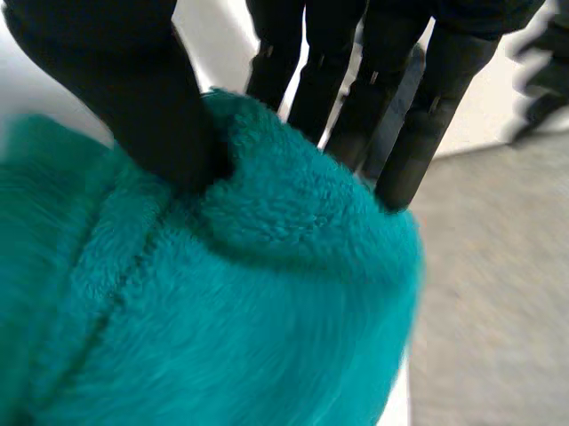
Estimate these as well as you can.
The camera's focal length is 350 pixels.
camera to pixel (x=465, y=129) distance pls
[mm] 802 mm
Could you estimate how far pixel (x=472, y=404) is from the camera? [mm] 581 mm
Distance, pixel (x=465, y=129) to pixel (x=452, y=249)? [mm] 285 mm
Find the depth of pixel (x=426, y=311). [mm] 698 mm
I want to know how far pixel (x=563, y=139) is from the camera. [mm] 758 mm
Estimate depth: pixel (x=470, y=259). [mm] 712 mm
In this picture, how far from the camera is pixel (x=452, y=249)? [mm] 741 mm
Say the depth of pixel (x=531, y=225). [mm] 692 mm
